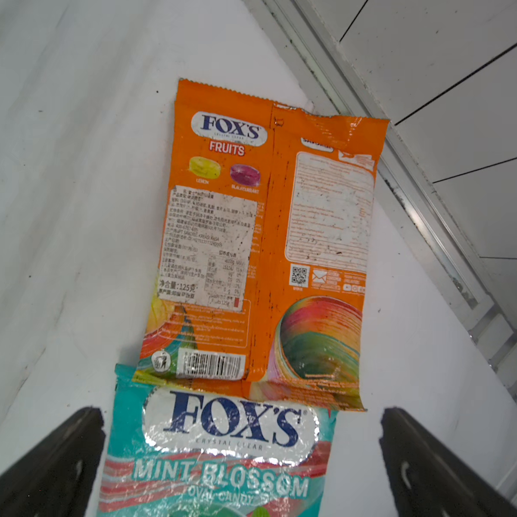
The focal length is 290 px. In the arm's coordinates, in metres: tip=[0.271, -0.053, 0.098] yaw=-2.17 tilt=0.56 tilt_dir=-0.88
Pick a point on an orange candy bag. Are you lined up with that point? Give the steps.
Orange candy bag: at (254, 324)
Going straight down, the gripper lands at: (223, 366)
Offset right in the picture ≈ 0.018 m
Offset up in the picture ≈ 0.020 m
Picture right, in the arm's axes = (cos(yaw), sin(yaw)) = (cos(-2.17), sin(-2.17)) = (-0.564, -0.826)
Picture up, in the arm's axes = (-sin(yaw), cos(yaw)) = (0.826, -0.564)
Move = offset right × picture right + offset up × picture up = 0.018 × (-0.564, -0.826) + 0.020 × (0.826, -0.564) = (0.006, -0.026) m
Goal = tip + move = (0.271, -0.053) + (0.006, -0.026) = (0.277, -0.079) m
Distance to move = √(0.006² + (-0.026)²) = 0.027 m
Lined up (within 0.02 m)? 0.027 ≥ 0.02, so no
